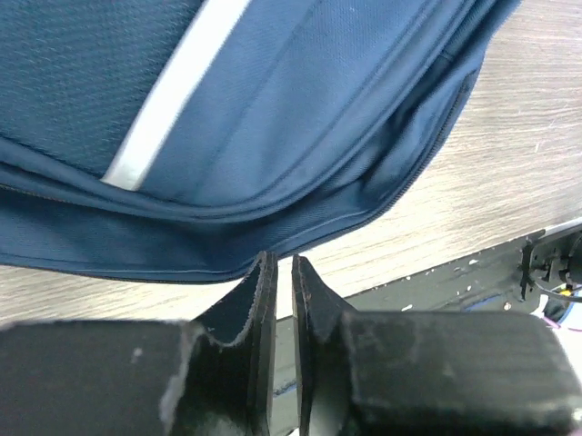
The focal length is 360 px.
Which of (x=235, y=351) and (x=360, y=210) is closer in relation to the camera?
(x=235, y=351)

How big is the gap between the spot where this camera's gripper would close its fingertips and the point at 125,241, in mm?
81

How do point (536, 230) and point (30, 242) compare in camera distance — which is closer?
point (30, 242)

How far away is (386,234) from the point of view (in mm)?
283

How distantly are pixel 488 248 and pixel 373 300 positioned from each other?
0.495ft

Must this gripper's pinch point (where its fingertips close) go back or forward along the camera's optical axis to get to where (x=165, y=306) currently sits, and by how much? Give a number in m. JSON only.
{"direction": "forward", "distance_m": 0.060}

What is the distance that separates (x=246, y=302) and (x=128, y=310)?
0.137m

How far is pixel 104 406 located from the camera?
3.0 centimetres

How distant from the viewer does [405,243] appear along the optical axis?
295mm

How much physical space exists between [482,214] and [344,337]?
1.154ft

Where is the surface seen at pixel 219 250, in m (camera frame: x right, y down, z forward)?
(-0.039, 0.016, 0.194)

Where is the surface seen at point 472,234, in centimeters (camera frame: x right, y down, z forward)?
(17.1, 1.4, 33.7)

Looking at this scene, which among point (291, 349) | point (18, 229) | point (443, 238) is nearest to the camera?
point (18, 229)

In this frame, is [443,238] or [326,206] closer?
[326,206]

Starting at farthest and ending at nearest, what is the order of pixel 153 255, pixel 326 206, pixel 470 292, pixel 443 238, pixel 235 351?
1. pixel 470 292
2. pixel 443 238
3. pixel 326 206
4. pixel 153 255
5. pixel 235 351

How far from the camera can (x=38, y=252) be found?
153 millimetres

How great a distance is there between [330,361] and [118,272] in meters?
0.159

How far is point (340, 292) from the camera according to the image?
27.3 cm

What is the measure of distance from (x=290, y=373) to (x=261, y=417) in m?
0.210

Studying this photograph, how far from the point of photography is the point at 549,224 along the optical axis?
403 mm

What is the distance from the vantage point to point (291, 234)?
0.210 meters

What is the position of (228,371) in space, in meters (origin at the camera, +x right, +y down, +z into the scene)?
(-0.008, 0.018, 0.043)

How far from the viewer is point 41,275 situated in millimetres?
175

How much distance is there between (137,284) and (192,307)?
0.036m

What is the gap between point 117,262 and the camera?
0.171 metres

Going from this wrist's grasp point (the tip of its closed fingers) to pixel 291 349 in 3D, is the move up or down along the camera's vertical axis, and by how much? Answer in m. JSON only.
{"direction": "down", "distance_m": 0.077}

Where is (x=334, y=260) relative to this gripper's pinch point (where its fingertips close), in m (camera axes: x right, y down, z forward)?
(0.034, 0.011, 0.113)
